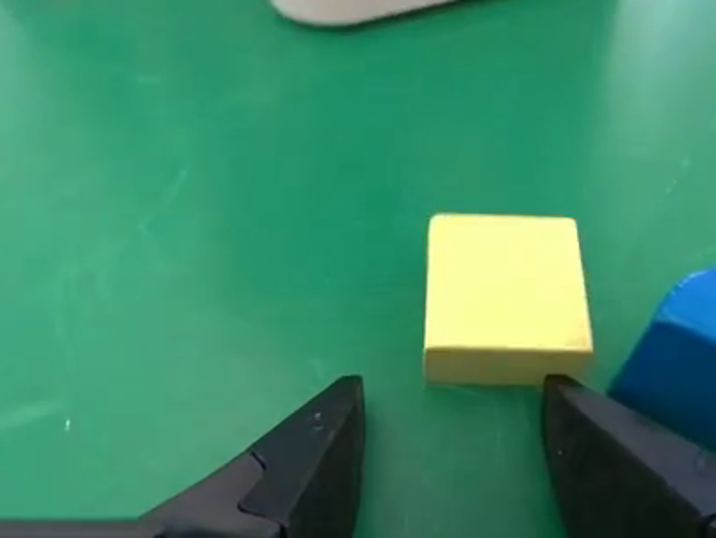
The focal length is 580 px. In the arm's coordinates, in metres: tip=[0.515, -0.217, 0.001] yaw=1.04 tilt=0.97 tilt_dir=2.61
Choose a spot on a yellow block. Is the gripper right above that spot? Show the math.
Yellow block: at (506, 293)
Where the gripper would land: (451, 411)
Gap right in the picture ≈ 0.009 m
Gap up in the picture ≈ 0.012 m
Picture right, in the arm's axes = (cos(yaw), sin(yaw)) = (cos(1.04), sin(1.04)) = (0.506, 0.862)
Picture up, in the arm's axes = (-sin(yaw), cos(yaw)) = (-0.862, 0.506)
Move = gap right * picture right + gap up * picture up = 0.009 * (0.506, 0.862) + 0.012 * (-0.862, 0.506) = (-0.006, 0.014) m
New position = tip + move = (0.515, -0.217) + (-0.006, 0.014) = (0.509, -0.203) m
Length of the move = sqrt((-0.006)^2 + 0.014^2) = 0.015 m
Lined up (within 0.02 m)? 0.015 < 0.02, so yes
